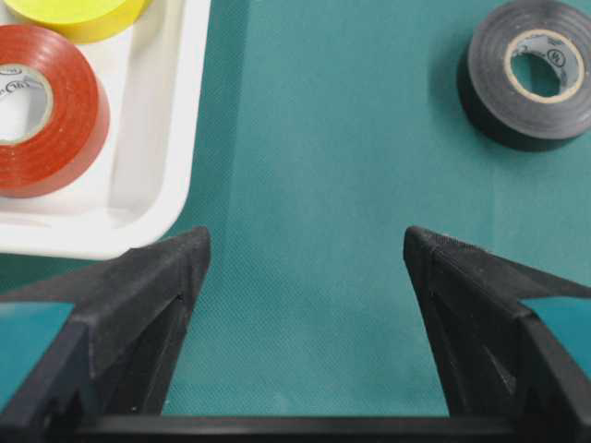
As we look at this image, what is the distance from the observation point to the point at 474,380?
0.125 meters

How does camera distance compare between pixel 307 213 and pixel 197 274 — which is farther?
pixel 307 213

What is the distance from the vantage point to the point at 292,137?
0.273m

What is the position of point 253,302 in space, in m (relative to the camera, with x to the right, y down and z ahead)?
(-0.014, 0.037, 0.254)

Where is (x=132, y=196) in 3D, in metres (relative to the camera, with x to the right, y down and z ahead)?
(-0.068, -0.010, 0.262)

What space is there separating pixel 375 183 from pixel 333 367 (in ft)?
0.278

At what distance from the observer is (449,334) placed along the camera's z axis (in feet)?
0.445

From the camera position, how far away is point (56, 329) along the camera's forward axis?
0.091m

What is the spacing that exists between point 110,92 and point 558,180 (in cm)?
21.3

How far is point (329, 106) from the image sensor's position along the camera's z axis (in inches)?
10.92

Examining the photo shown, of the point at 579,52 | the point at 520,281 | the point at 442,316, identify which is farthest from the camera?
the point at 579,52

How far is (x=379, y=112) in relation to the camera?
0.912 ft

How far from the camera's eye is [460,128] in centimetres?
27.8

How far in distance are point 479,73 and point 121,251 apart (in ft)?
0.573

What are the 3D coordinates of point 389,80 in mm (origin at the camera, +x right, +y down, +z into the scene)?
(50, -66, 282)

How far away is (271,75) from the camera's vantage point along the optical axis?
279 mm

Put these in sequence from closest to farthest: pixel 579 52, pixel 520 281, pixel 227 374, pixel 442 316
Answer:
pixel 520 281
pixel 442 316
pixel 227 374
pixel 579 52

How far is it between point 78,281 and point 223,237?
14.9 cm

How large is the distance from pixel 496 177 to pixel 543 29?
0.072 meters

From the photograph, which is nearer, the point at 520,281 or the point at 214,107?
the point at 520,281

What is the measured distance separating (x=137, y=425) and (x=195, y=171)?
0.632 ft

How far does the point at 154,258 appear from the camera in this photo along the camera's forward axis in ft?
0.419
